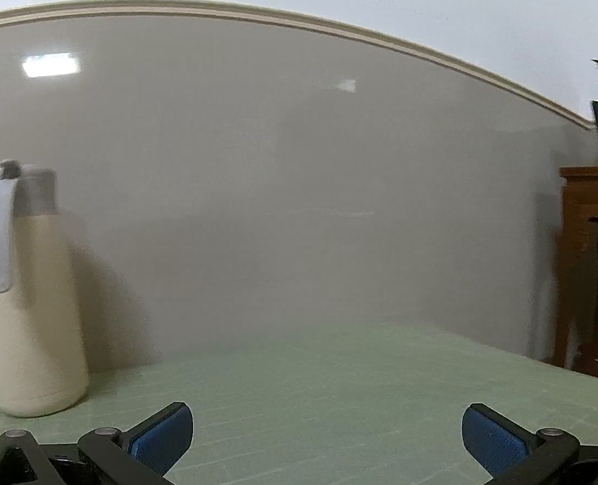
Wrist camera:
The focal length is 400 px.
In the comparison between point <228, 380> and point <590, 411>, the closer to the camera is point <590, 411>.
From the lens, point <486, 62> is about 85.6 centimetres away.
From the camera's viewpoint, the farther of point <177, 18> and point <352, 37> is point <352, 37>.
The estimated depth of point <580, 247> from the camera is 78.1 centimetres.
